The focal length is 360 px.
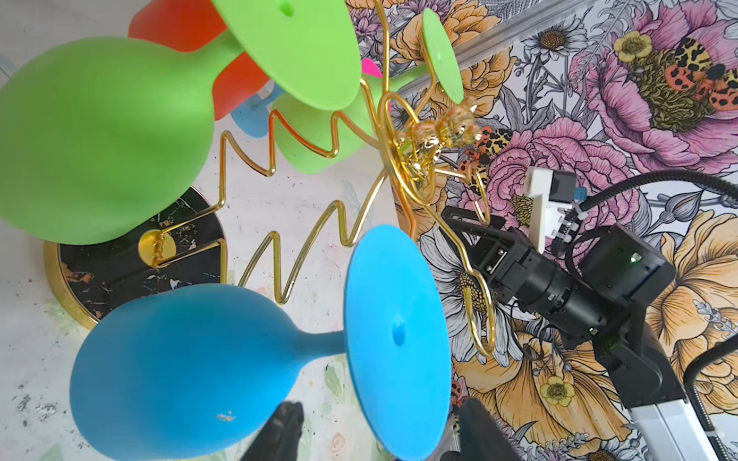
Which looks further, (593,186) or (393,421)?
(593,186)

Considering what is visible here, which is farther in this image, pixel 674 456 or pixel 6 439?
pixel 674 456

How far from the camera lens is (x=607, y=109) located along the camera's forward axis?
2.335ft

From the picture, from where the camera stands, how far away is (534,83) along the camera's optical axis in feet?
2.570

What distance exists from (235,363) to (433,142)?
0.476 feet

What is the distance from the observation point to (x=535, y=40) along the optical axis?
2.563ft

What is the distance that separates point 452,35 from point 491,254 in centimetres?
61.2

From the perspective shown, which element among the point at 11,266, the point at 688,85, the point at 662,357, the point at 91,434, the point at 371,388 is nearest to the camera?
the point at 371,388

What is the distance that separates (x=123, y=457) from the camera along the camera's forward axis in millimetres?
183

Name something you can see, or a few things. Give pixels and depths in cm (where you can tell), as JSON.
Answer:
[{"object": "rack", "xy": [115, 270], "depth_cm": 31.9}, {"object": "blue wine glass", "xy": [181, 369]}]

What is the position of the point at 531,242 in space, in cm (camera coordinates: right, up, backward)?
(18.0, -1.2, -39.2)

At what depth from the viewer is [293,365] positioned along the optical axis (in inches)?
6.22

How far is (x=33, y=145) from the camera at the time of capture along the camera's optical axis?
0.480ft

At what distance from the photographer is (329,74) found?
127 mm

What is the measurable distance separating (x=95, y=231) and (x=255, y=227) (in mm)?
302

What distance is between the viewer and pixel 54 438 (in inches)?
11.02

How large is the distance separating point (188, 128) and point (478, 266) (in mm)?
314

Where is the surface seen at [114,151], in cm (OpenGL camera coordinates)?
(-10.3, 3.0, -14.8)
